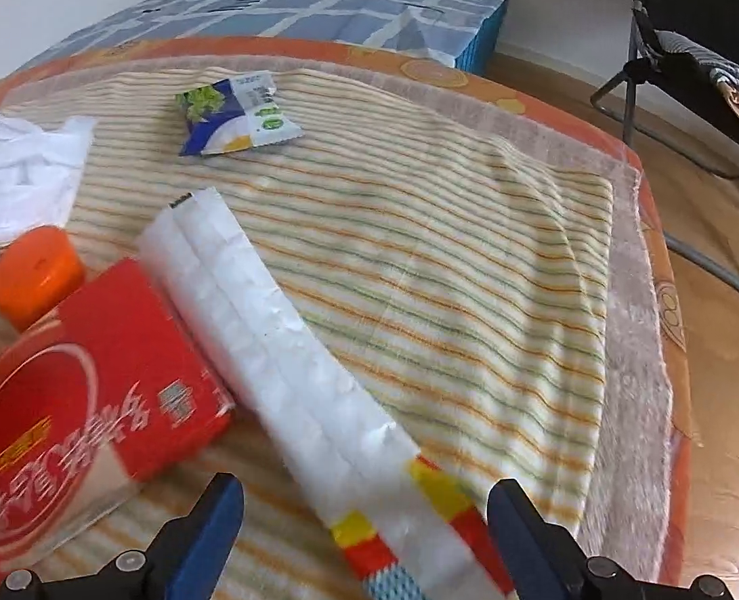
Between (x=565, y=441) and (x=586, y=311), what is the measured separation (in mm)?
63

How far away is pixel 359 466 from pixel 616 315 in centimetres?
14.6

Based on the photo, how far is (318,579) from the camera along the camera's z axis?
10.2cm

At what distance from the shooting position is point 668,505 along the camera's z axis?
128mm

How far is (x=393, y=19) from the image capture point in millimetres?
514

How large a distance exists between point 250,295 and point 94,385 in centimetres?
6.1

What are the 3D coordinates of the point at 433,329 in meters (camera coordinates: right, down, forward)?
(0.024, 0.011, 0.156)

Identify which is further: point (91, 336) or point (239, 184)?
point (239, 184)

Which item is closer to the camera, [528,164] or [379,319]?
[379,319]

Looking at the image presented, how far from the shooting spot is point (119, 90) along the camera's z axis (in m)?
0.28

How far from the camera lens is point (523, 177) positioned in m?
0.22

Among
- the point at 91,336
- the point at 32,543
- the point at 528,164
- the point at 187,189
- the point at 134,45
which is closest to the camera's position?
the point at 32,543

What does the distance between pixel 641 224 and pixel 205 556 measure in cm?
29.4

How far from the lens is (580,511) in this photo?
0.12m

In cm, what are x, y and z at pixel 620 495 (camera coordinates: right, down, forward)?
(9.9, 7.1, 12.8)

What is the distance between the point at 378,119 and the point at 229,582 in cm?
24.8

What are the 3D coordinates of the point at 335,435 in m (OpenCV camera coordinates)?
(-0.010, 0.039, 0.116)

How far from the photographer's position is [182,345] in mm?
121

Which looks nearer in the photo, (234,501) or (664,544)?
(234,501)

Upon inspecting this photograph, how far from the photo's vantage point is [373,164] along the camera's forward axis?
0.21 m

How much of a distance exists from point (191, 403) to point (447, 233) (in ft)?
0.42

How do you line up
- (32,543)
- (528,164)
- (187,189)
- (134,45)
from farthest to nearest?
(134,45), (528,164), (187,189), (32,543)

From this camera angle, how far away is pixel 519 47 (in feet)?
4.28
